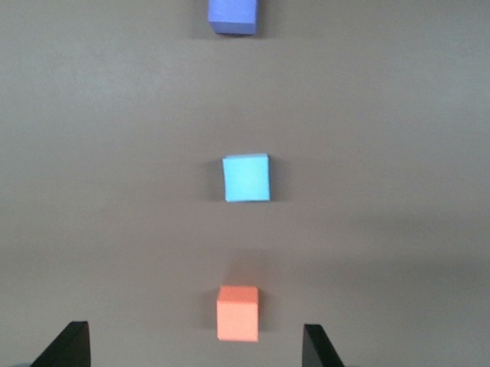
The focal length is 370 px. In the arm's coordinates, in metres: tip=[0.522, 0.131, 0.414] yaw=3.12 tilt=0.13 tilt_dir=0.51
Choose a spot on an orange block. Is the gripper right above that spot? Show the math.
Orange block: pixel (236, 301)
Going straight down, the gripper lands at: (241, 194)
Gap right in the picture: about -0.008 m
Gap up in the picture: about -0.164 m
Picture right, in the arm's axes = (cos(yaw), sin(yaw)) = (cos(3.12), sin(3.12)) = (-1.000, 0.022)
Picture up, in the arm's axes = (-sin(yaw), cos(yaw)) = (-0.022, -1.000)
Move = gap right * picture right + gap up * picture up = -0.008 * (-1.000, 0.022) + (-0.164) * (-0.022, -1.000) = (0.012, 0.164) m
Target = tip + move = (0.522, 0.131) + (0.012, 0.164) = (0.534, 0.295) m
Distance to move = sqrt(0.012^2 + 0.164^2) = 0.164 m
Lined up (within 0.02 m)? 0.164 >= 0.02, so no
